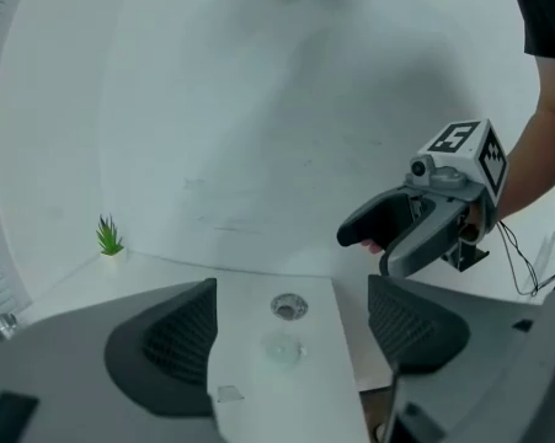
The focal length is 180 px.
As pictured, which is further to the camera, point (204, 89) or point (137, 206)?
point (137, 206)

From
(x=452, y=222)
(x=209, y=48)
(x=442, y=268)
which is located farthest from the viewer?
(x=442, y=268)

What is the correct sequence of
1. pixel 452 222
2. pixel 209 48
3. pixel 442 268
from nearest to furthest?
pixel 452 222 < pixel 209 48 < pixel 442 268

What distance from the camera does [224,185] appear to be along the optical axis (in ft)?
1.259

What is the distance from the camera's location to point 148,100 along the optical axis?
0.337 metres

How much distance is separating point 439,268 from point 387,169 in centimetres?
33.6

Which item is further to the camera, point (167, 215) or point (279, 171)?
point (167, 215)

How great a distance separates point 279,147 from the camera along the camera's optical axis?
34.2 cm

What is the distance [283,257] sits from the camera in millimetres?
430

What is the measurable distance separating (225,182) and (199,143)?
0.102 metres

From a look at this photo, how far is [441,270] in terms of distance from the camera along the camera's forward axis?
1.342 feet

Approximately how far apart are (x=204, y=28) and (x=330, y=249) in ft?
1.898

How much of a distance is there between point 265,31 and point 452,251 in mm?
495

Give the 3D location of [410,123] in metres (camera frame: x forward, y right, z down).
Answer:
(0.295, 0.278, -0.194)

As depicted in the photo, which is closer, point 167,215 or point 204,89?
point 204,89

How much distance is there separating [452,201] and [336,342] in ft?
0.915

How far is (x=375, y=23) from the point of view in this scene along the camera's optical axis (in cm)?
22.1

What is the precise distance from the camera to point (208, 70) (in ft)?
0.985

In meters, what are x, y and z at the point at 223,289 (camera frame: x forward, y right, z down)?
(0.373, -0.109, 0.140)

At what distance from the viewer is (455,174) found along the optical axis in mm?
144

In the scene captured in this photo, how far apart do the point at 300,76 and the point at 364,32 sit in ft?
0.588

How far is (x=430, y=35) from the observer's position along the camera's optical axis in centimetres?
20.6

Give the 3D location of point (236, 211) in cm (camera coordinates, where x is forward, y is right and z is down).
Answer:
(40.2, -8.8, -2.1)
